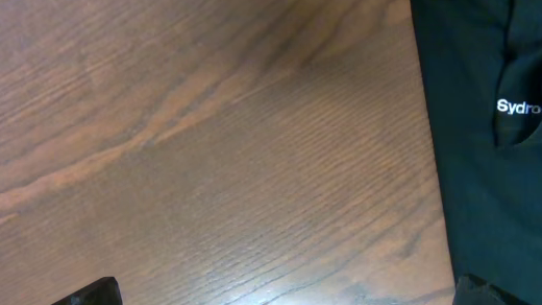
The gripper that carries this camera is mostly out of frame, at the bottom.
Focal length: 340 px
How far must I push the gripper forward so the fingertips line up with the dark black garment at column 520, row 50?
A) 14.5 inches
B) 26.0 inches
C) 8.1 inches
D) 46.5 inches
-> C
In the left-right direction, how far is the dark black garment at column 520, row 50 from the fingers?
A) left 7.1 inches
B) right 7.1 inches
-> B
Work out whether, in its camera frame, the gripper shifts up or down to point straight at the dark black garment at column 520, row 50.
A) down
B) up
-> B
